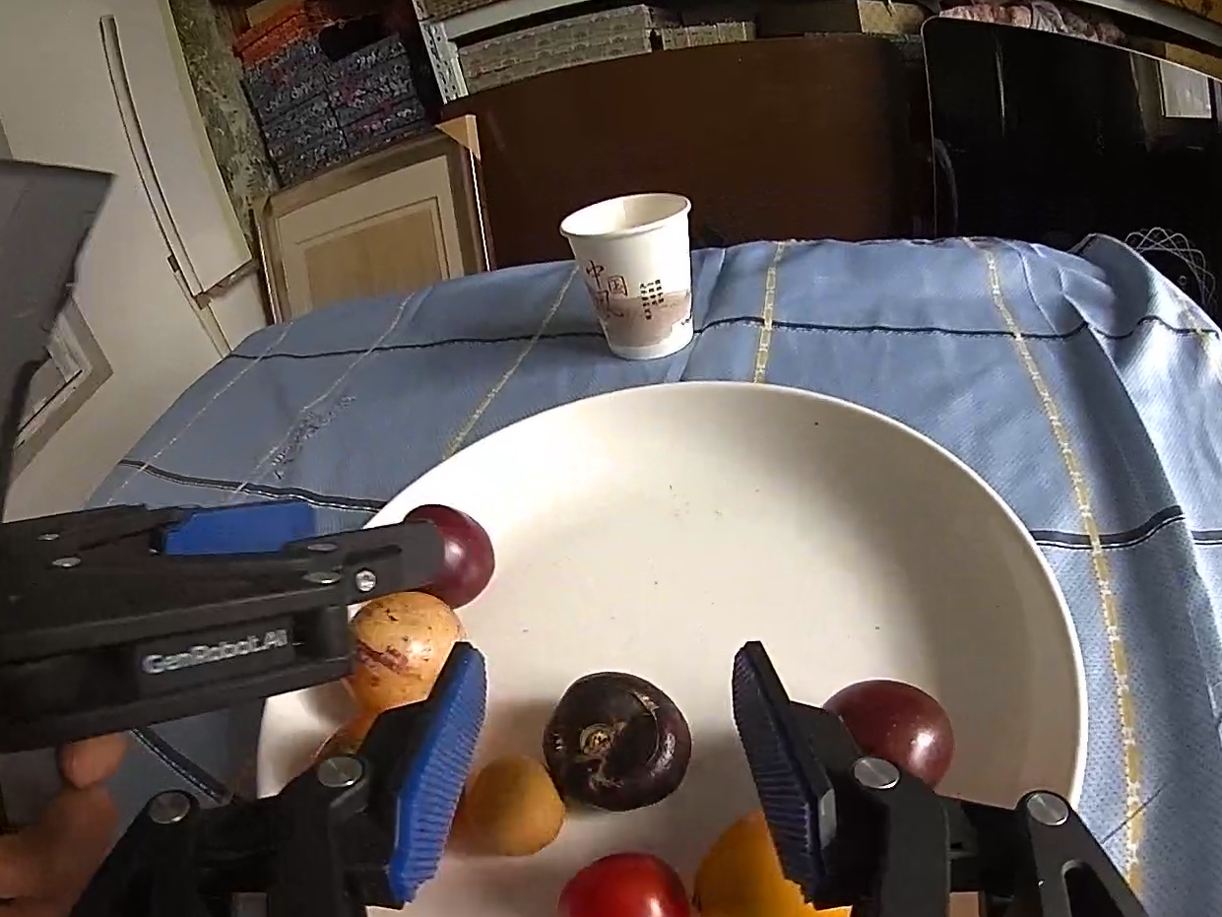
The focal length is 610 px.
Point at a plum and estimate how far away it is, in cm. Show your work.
Location: (461, 556)
Endpoints: (438, 504), (466, 604)
Size in pixels = sqrt((466 - 438)**2 + (604 - 504)**2) = 104 px
Actual size ~ 3.7 cm
Distance from the camera = focal length * actual size / size in pixels = 610 * 3.7 / 104 = 21.7 cm
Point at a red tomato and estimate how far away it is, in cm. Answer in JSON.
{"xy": [623, 907], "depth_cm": 11.5}
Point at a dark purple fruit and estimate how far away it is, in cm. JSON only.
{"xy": [617, 740], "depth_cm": 15.2}
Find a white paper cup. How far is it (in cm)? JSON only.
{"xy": [636, 275], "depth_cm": 30.8}
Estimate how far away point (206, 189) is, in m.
1.102
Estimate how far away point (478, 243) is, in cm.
111.8
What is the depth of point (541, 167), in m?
1.065
